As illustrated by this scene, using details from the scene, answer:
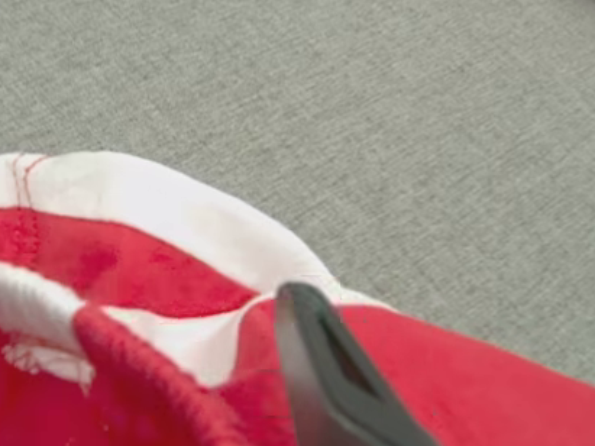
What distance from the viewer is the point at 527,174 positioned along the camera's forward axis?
23.6cm

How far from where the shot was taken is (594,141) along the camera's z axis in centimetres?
25.6

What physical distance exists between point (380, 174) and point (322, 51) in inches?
1.96

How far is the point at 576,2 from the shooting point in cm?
30.4

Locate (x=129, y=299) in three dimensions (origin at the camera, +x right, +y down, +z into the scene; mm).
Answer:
(-33, 15, 138)

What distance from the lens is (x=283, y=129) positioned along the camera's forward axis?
0.21 m

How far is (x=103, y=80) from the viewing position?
0.20 m

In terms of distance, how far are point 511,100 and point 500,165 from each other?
0.03 meters

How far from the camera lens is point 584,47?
287 mm

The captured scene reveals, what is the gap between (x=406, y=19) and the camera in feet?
0.86

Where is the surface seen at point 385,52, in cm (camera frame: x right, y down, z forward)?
(2.7, -5.5, 24.8)

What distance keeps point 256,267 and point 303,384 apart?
0.06 metres

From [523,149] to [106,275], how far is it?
149 millimetres

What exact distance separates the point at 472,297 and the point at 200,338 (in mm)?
93

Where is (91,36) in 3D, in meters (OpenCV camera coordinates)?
(-0.062, -0.058, 0.211)

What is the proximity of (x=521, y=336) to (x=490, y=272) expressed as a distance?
19 millimetres

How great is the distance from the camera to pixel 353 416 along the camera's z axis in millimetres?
83

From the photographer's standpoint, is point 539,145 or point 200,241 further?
point 539,145

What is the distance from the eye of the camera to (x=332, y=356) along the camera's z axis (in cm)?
9.3
